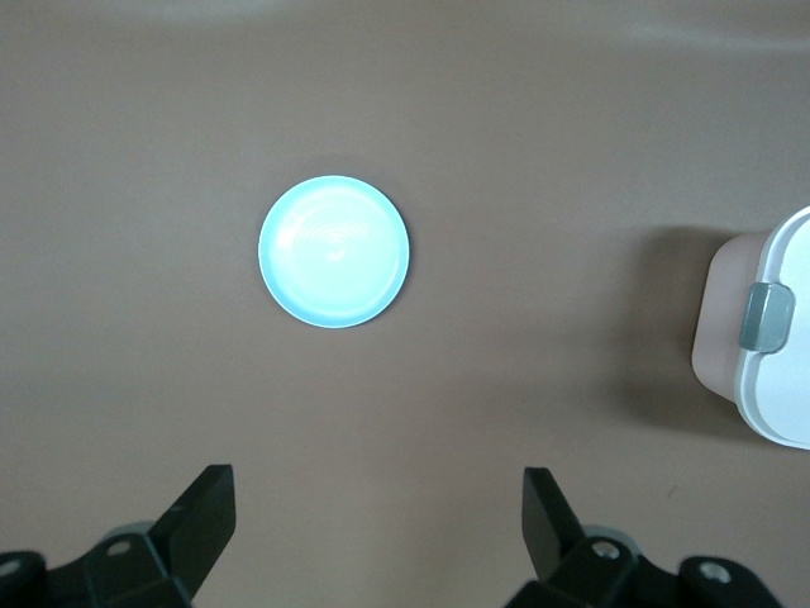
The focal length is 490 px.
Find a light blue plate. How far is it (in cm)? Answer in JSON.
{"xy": [336, 251], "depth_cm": 61.3}
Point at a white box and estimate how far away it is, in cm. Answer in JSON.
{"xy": [775, 367], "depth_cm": 46.2}
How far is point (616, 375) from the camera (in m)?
0.622
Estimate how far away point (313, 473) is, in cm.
64.3
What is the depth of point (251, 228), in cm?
61.9
